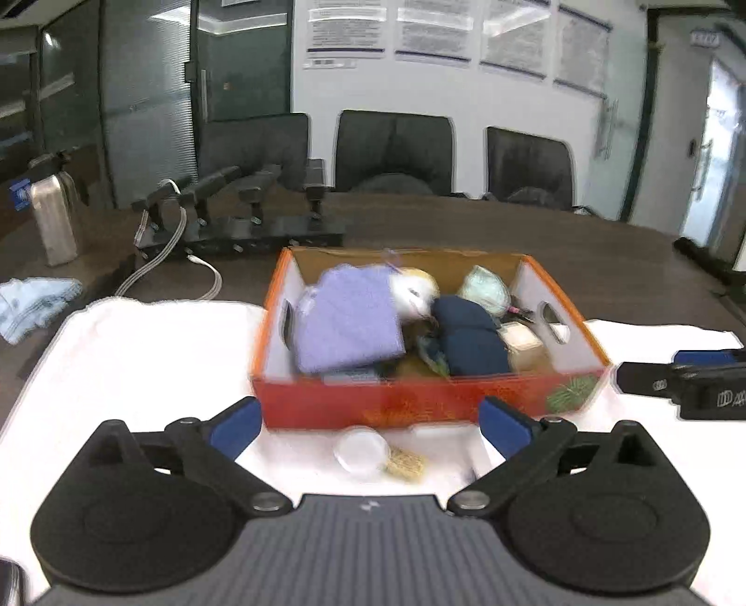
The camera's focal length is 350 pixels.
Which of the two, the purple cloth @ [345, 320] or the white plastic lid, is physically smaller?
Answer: The white plastic lid
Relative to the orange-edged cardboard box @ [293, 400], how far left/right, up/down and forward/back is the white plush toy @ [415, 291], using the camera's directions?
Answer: 103 millimetres right, 89 millimetres up, 80 millimetres forward
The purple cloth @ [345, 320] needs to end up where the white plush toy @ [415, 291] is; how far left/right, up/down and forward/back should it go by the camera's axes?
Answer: 67 millimetres right, 28 millimetres up, 19 millimetres forward
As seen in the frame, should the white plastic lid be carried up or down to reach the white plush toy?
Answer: Up
